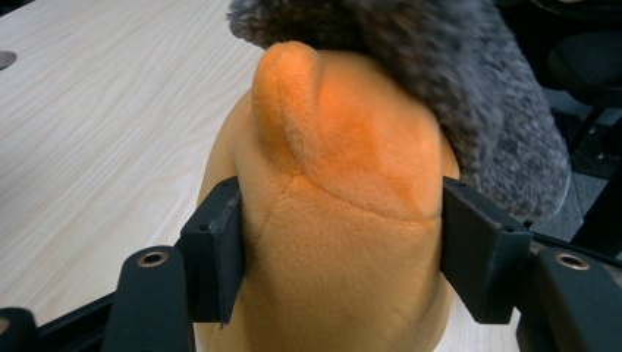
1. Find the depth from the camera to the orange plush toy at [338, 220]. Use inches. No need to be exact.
3 inches
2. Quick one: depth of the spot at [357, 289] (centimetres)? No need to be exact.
8 centimetres
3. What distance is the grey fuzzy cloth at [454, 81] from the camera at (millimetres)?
80 millimetres
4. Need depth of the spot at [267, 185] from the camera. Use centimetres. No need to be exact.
8 centimetres
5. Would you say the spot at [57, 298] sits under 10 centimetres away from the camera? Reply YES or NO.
NO
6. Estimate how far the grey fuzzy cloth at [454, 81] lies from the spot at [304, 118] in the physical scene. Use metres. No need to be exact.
0.04 metres
